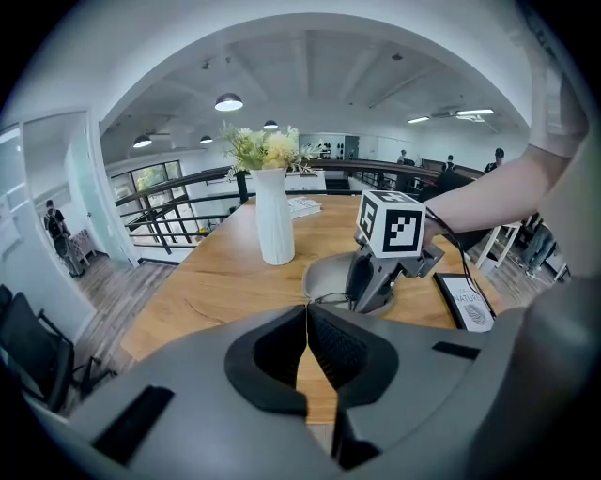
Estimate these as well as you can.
How far is the spot at (254, 116) from me, looking through this camera? A rough figure will do. About 478 cm.
Is the spot at (228, 120) nearer to the camera than the spot at (245, 309), or the other way round? The spot at (245, 309).
What's the distance from my viewpoint to the spot at (413, 154)? A rough figure will do. About 610 cm.
